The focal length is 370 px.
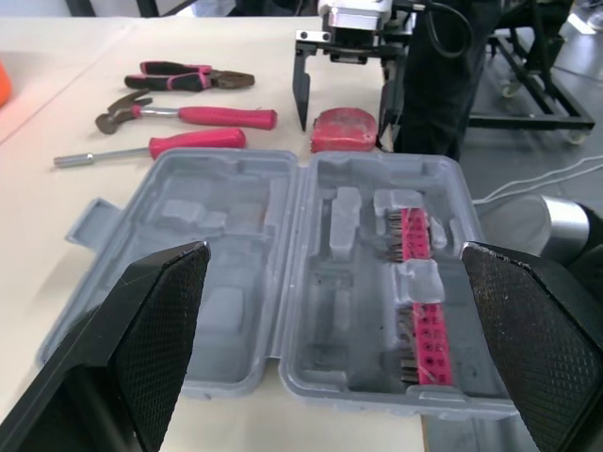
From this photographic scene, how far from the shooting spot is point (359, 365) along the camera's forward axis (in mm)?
198

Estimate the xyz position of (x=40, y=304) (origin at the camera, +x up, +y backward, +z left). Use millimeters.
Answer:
(-51, -232, 165)

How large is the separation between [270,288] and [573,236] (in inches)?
12.83

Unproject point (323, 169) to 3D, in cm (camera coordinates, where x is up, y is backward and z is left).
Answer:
(4.5, -30.2, -1.7)

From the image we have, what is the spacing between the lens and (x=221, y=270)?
24.3 cm

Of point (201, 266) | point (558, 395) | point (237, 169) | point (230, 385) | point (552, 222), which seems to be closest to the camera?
point (558, 395)

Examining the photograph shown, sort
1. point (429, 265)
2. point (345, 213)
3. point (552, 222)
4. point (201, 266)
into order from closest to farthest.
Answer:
point (201, 266)
point (429, 265)
point (345, 213)
point (552, 222)

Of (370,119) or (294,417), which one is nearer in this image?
(294,417)

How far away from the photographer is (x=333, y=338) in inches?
8.15

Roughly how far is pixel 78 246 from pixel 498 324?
276 millimetres

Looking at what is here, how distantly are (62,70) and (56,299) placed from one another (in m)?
0.393

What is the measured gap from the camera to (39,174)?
330mm

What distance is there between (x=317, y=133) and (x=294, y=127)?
0.044 m

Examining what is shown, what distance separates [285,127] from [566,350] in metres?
0.339

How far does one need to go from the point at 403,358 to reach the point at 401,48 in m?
0.256

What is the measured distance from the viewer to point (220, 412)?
7.30 inches

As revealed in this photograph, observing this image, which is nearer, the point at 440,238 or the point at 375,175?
the point at 440,238

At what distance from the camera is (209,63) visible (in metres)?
0.487

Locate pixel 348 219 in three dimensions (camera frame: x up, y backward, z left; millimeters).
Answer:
(3, -263, -32)

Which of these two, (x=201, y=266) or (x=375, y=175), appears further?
(x=375, y=175)

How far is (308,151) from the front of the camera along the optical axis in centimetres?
34.4

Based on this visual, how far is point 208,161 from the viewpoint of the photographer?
0.311 metres

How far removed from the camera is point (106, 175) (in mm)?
325
